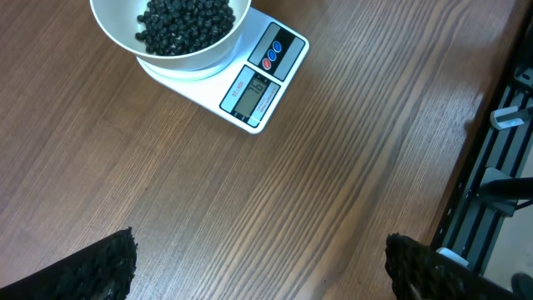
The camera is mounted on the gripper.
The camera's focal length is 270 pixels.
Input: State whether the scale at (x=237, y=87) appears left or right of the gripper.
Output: left
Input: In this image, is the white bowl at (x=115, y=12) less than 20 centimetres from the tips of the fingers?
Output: no
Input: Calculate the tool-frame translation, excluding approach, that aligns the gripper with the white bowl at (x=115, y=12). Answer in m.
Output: 0.168 metres left, 0.079 metres up
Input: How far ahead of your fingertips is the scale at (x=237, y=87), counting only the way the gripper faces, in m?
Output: 0.273 metres
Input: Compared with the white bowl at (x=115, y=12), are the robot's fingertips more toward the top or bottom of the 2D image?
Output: bottom
